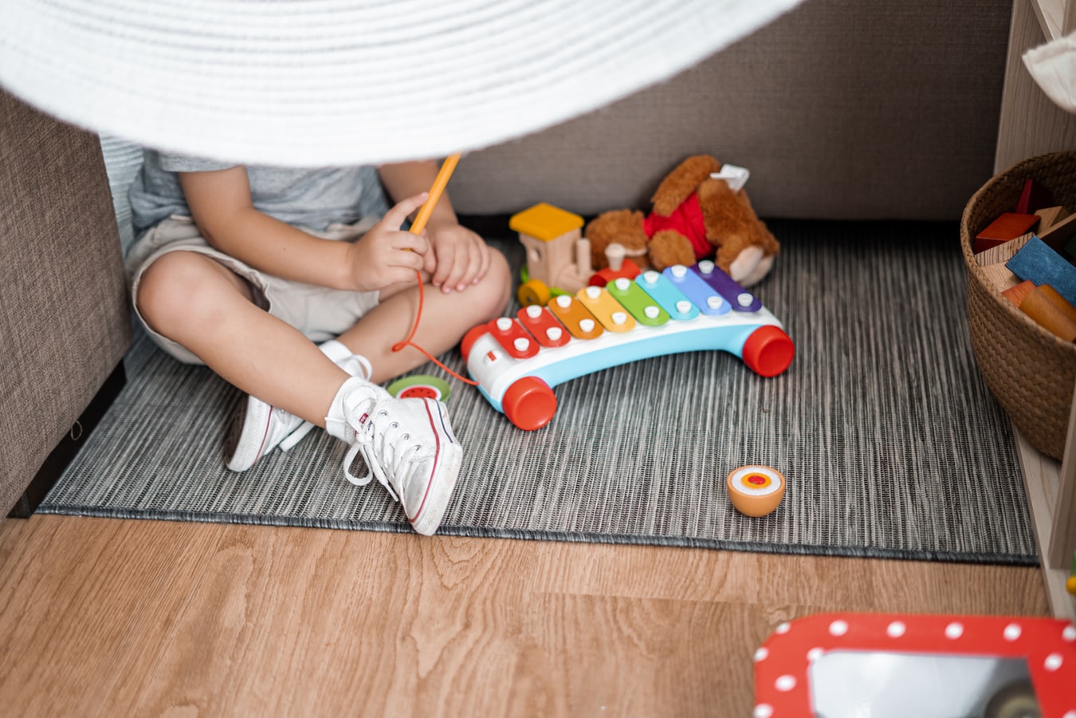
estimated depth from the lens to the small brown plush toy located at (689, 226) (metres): 1.41
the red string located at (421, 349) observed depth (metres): 1.31
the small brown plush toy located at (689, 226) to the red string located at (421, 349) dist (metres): 0.30
